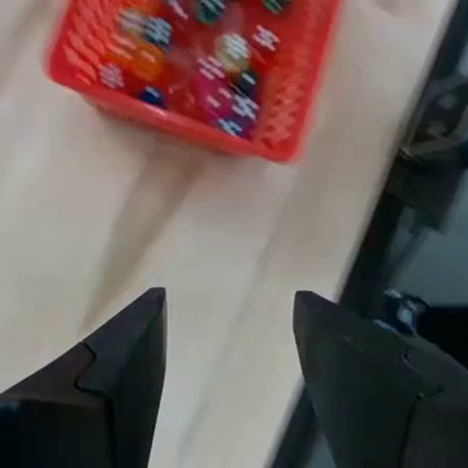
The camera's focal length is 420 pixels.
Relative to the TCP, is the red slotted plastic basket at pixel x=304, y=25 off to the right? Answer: yep
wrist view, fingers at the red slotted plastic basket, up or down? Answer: Up in the wrist-cam view.
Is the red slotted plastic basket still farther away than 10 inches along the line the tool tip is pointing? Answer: nope
